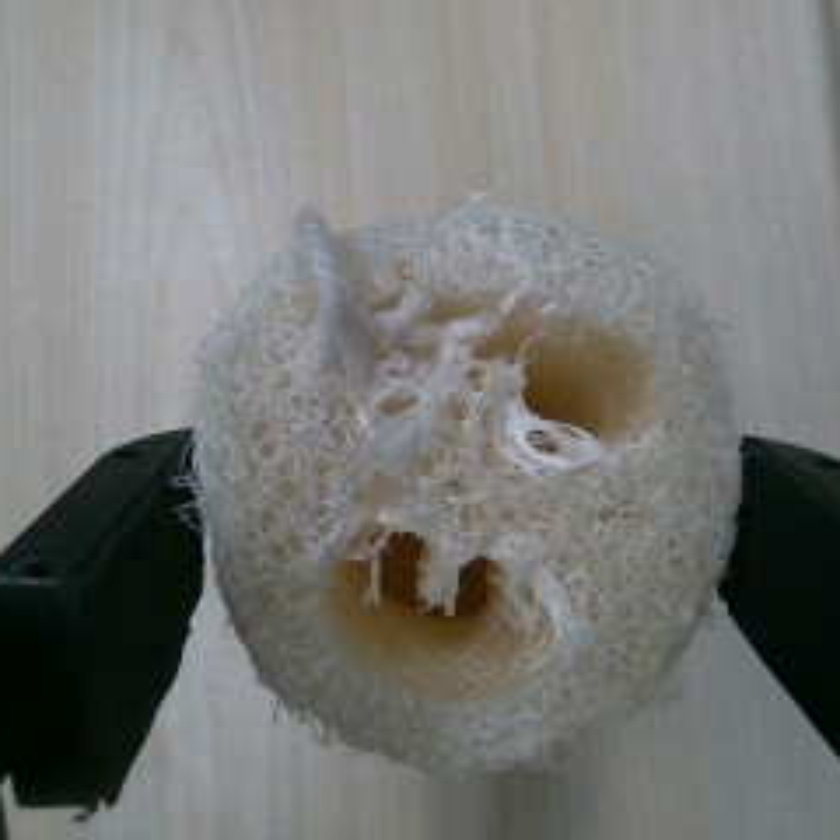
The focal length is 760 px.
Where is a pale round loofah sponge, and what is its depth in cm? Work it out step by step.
Pixel: (467, 453)
Opposite edges: (197, 484), (736, 484)
Size in pixels = 736 - 197 = 539 px
Real size ≈ 5.7 cm
Depth = focal length × real size / size in pixels = 760 × 5.7 / 539 = 8.0 cm
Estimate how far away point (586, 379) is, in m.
0.082
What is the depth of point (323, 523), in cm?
7.9
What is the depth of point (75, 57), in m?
0.175
